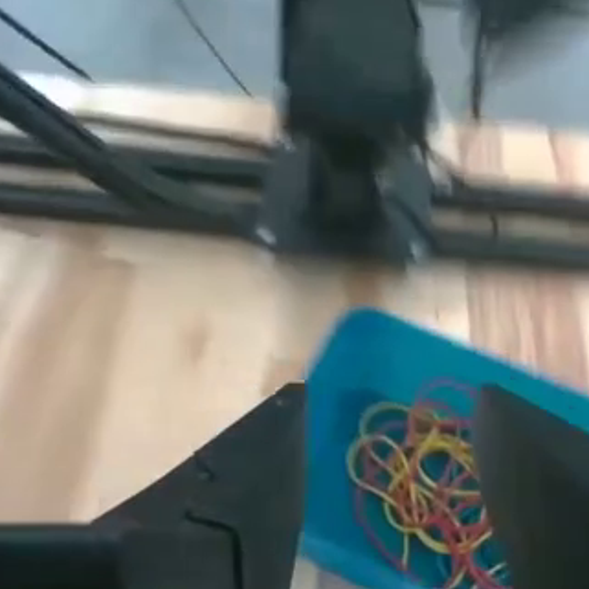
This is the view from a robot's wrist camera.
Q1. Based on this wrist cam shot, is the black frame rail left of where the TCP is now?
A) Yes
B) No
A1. A

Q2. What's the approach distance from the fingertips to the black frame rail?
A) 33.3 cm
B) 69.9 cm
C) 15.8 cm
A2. A

